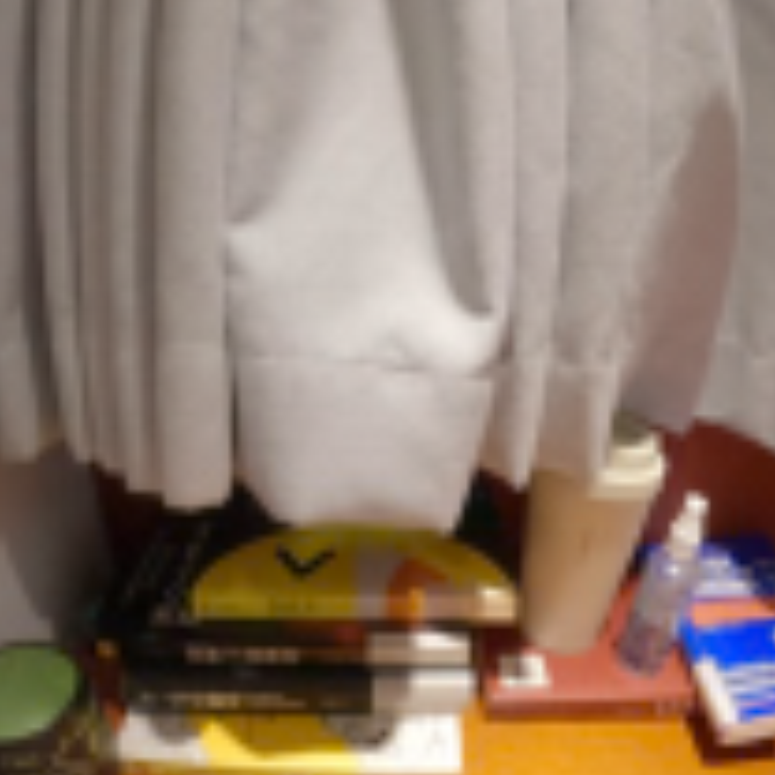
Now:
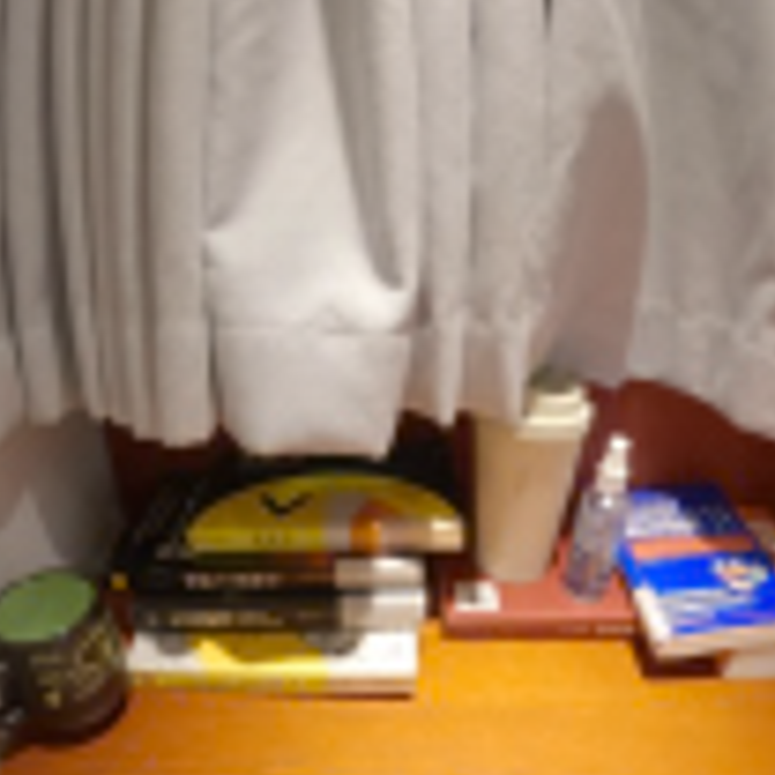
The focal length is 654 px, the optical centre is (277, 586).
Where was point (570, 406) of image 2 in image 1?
[644, 458]
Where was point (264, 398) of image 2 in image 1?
[303, 453]
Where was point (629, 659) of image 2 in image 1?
[688, 742]
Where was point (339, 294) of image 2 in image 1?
[405, 320]
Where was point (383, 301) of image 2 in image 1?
[463, 333]
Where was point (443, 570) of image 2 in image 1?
[487, 642]
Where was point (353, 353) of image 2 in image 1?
[423, 399]
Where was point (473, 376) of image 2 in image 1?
[553, 426]
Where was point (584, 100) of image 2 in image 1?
[691, 102]
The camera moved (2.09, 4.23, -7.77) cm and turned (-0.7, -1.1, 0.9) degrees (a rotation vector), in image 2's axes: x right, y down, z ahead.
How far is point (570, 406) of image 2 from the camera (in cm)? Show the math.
Match in image 1: (644, 458)
Lens distortion: too large to triangulate
Depth by eye ≈ 41.4 cm
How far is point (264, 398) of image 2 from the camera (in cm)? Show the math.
Match in image 1: (303, 453)
Lens distortion: small
Without the rotation = (303, 453) rotated by (0.7, 1.1, -0.9) degrees = (314, 444)
Shift in x = 314 - 264 = 50 px
Pixels from centre = 314 - 277 = 37 px
Depth = (focal length · move right - pixels from centre · move ahead) / shift = (654 · 2.09 - 37 · (-7.77)) / 50 = (1366.86 - (-287.49)) / 50 = 1654.35 / 50 = 33.1 cm
